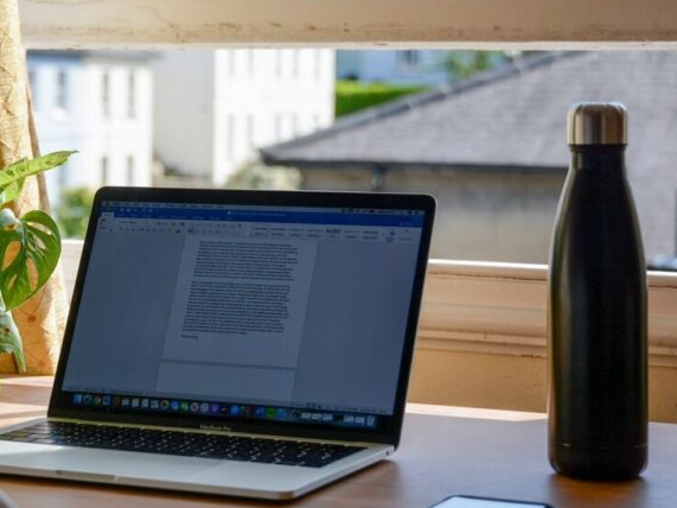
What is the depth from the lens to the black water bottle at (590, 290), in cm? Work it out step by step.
Opposite edges: (597, 102), (597, 480)
Actual size parallel to the image plane ≈ 27.1 cm
Size in pixels = 480 - 102 = 378 px
Focal length ≈ 1330 px
Depth = focal length · actual size / size in pixels = 1330 · 27.1 / 378 = 95.4 cm
